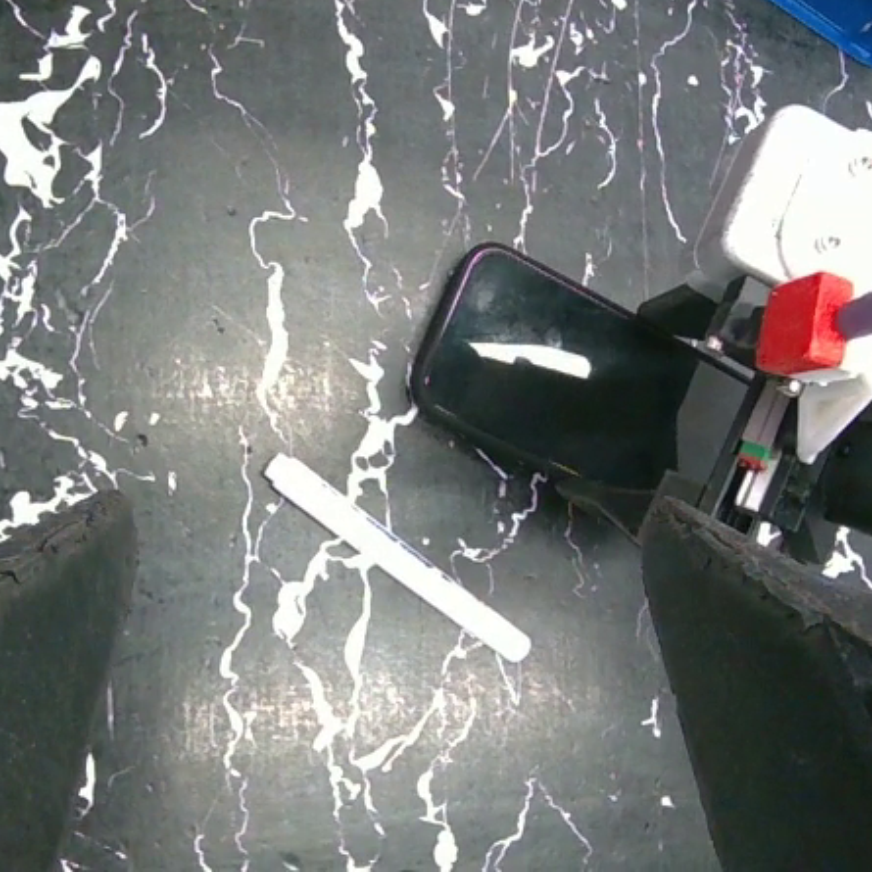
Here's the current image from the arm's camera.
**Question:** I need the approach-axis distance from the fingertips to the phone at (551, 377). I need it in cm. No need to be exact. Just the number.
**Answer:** 15

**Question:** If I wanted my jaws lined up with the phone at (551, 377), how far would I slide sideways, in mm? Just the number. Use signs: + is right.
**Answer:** +63

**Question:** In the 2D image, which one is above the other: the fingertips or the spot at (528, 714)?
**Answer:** the fingertips

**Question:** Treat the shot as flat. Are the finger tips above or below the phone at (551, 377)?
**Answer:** below

